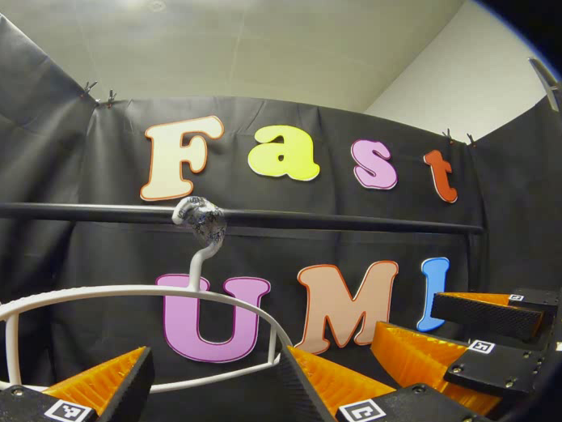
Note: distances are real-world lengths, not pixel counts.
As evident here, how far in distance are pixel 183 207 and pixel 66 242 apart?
2.331 ft

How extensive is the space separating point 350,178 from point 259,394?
2.652 ft

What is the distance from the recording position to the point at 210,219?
212 mm

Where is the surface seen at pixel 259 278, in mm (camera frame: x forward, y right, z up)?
(646, -52, -196)

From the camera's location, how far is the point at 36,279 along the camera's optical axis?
448mm

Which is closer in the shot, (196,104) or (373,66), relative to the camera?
(196,104)

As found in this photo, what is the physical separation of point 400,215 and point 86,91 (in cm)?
137.9

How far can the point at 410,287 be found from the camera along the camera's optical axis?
0.696 meters

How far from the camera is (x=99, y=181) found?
2.448ft

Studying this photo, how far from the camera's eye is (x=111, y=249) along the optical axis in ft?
2.078

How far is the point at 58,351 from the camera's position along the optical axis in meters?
0.436

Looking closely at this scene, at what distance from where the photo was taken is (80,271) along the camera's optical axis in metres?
0.585

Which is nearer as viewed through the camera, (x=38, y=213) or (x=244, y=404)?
(x=38, y=213)

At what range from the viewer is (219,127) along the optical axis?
85.8 cm

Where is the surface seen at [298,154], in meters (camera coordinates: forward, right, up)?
(0.861, 0.066, 0.216)

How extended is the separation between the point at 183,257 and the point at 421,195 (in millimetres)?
868

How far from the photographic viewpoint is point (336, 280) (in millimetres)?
662

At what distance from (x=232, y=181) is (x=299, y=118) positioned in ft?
1.365

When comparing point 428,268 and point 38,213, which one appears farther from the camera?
point 428,268

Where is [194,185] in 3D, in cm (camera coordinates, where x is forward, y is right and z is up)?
(77.2, -26.6, 9.5)

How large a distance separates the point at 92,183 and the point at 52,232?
0.270m

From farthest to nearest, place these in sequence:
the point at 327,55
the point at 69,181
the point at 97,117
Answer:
the point at 327,55 > the point at 97,117 > the point at 69,181

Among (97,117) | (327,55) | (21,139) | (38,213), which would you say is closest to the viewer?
(38,213)
